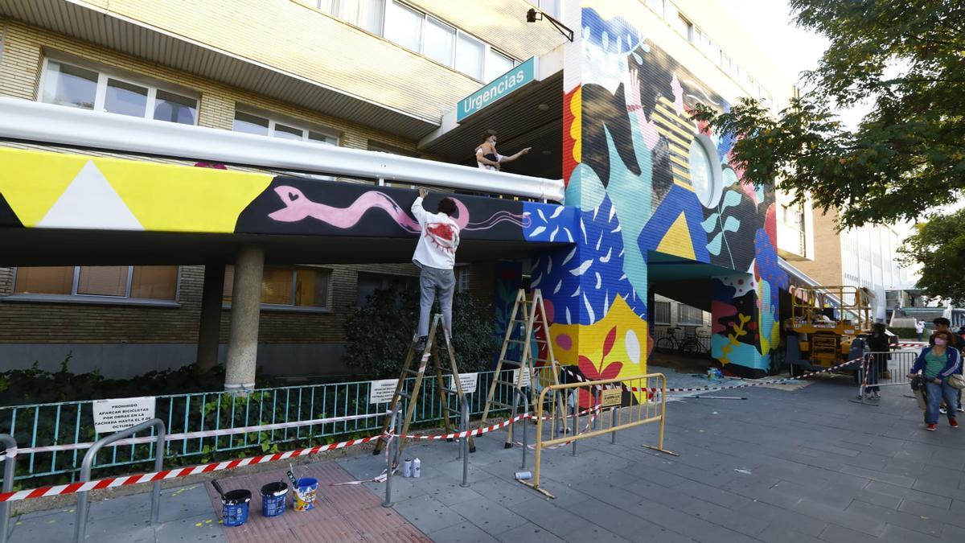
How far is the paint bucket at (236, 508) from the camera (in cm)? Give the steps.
Edge pixels: (236, 489), (236, 526)
Actual size: about 33.9 cm
Size in the image = 526 - 489 = 37 px
Focal length: about 450 px
Depth = focal length * actual size / size in the image = 450 * 33.9 / 37 = 412.3 cm
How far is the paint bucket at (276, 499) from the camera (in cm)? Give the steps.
Edge pixels: (274, 481), (274, 517)
Actual size: about 33.8 cm
Size in the image = 517 - 481 = 36 px
Depth = focal length * actual size / size in the image = 450 * 33.8 / 36 = 422.5 cm
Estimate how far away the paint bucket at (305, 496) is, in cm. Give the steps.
Edge pixels: (305, 476), (305, 511)
Actual size: about 34.1 cm
Size in the image = 511 - 476 = 35 px
Depth = focal length * actual size / size in the image = 450 * 34.1 / 35 = 438.4 cm
